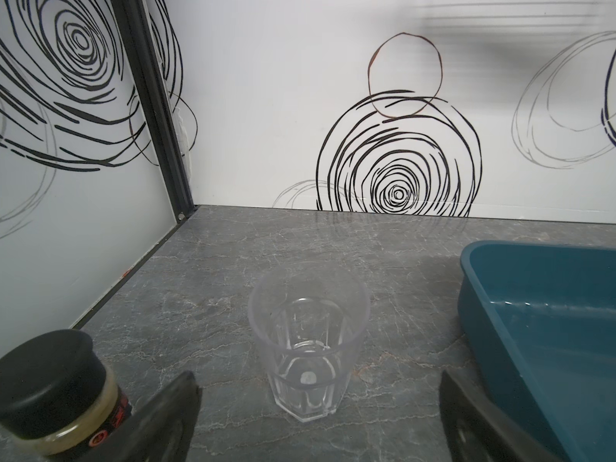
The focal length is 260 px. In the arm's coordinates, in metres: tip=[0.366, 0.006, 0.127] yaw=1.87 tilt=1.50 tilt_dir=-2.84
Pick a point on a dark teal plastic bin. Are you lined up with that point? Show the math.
Dark teal plastic bin: at (577, 318)
Where the gripper would land if lowered vertically: below the picture
Offset right in the picture ≈ 0.276 m
Offset up in the picture ≈ 0.132 m
Picture right, in the arm's axes = (cos(yaw), sin(yaw)) = (cos(1.87), sin(1.87)) = (-0.295, 0.956)
Picture up, in the arm's axes = (-sin(yaw), cos(yaw)) = (-0.956, -0.295)
Move = offset right × picture right + offset up × picture up = 0.276 × (-0.295, 0.956) + 0.132 × (-0.956, -0.295) = (-0.208, 0.225) m
New position = tip + move = (0.366, 0.006) + (-0.208, 0.225) = (0.158, 0.231) m
Length of the move = √((-0.208)² + 0.225²) = 0.306 m
Lined up (within 0.02 m)? 0.306 ≥ 0.02, so no
